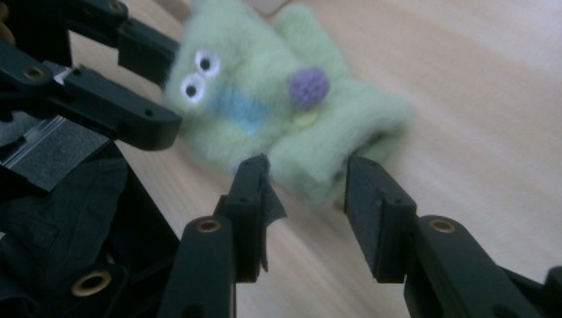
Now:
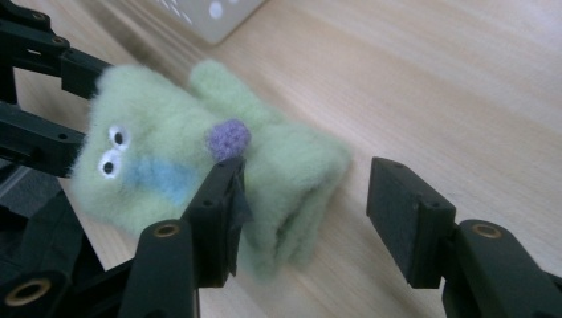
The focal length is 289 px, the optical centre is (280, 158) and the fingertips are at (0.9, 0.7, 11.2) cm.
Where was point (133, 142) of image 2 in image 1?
[222, 72]
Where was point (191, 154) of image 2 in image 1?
[272, 93]
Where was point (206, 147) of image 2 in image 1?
[286, 90]
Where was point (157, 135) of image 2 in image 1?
[244, 69]
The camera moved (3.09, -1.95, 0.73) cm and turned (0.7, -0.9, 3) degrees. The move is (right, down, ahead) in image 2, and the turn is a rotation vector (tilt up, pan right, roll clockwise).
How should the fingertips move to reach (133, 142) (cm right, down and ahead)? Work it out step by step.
Same point in image 1: (222, 72)
Lens distortion: small
Corrected for the turn = (222, 72) rotated by (-0.7, 0.9, -3) degrees = (223, 79)
Shift in x = 223 − 133 = 90 px
Pixels from centre = 223 − 280 = -57 px
Depth = (focal length × move right − pixels from centre × move ahead) / shift = (289 × 3.09 − (-57) × 0.73) / 90 = (893.01 − (-41.61)) / 90 = 934.62 / 90 = 10.4 cm
Right of the camera = (x − centre x) × depth / focal length = (133 − 280) × 10.4 / 289 = -5.3 cm
Down from the camera = (y − centre y) × depth / focal length = (142 − 158) × 10.4 / 289 = -0.6 cm
From the fingertips = (right, down, depth) − fingertips = (-5.3, -0.6, 10.4) − (0.9, 0.7, 11.2) = (-6.2, -1.3, -0.8) cm
Would closing now pinch that exact spot? no
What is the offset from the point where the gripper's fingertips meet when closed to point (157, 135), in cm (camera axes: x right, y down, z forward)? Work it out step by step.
Same point in image 1: (244, 69)
Lens distortion: small
Corrected for the turn = (244, 69) rotated by (-0.7, 0.9, -3) degrees = (244, 75)
Shift in x = 244 − 157 = 87 px
Pixels from centre = 244 − 280 = -36 px
Depth = (focal length × move right − pixels from centre × move ahead) / shift = (289 × 3.09 − (-36) × 0.73) / 87 = (893.01 − (-26.28)) / 87 = 919.29 / 87 = 10.6 cm
Right of the camera = (x − centre x) × depth / focal length = (157 − 280) × 10.6 / 289 = -4.5 cm
Down from the camera = (y − centre y) × depth / focal length = (135 − 158) × 10.6 / 289 = -0.8 cm
From the fingertips = (right, down, depth) − fingertips = (-4.5, -0.8, 10.6) − (0.9, 0.7, 11.2) = (-5.4, -1.5, -0.6) cm
Would closing now pinch that exact spot? no
